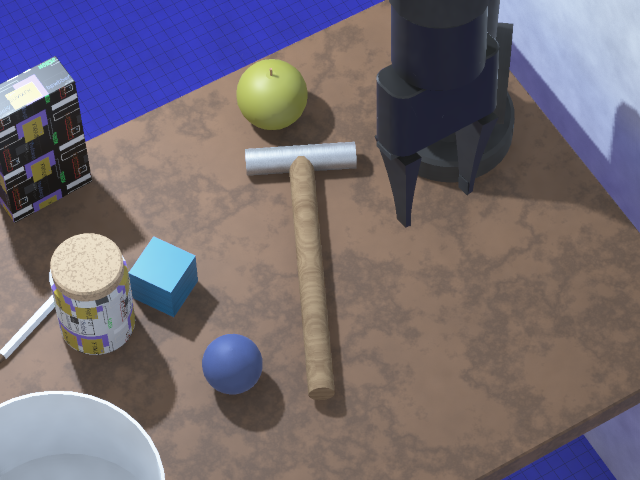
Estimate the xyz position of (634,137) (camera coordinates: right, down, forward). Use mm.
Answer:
(320, -104, 2179)

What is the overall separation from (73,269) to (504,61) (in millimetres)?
453

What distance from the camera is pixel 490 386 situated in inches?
79.46

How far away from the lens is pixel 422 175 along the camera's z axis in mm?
2138

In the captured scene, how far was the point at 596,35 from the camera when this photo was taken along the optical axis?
2151 mm

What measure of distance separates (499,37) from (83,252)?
44.7cm

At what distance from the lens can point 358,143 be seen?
2.168 meters

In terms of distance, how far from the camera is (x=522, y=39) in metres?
2.320

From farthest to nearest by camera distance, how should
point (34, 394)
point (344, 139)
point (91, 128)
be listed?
point (91, 128) → point (344, 139) → point (34, 394)

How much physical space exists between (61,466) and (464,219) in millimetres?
468

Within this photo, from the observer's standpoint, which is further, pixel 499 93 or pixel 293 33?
pixel 293 33

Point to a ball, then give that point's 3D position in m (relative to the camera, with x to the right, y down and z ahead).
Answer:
[232, 364], at (-0.081, 0.115, 1.972)

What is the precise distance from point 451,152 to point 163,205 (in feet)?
0.954

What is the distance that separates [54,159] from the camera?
2077 millimetres

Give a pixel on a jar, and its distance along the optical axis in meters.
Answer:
(92,294), 1.945 meters

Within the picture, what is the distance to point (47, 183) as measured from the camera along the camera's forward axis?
6.891 ft

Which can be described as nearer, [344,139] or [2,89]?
[2,89]

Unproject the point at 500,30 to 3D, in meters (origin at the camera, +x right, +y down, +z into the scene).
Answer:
(0.173, -0.201, 2.053)

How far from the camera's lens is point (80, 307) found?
1.958 meters
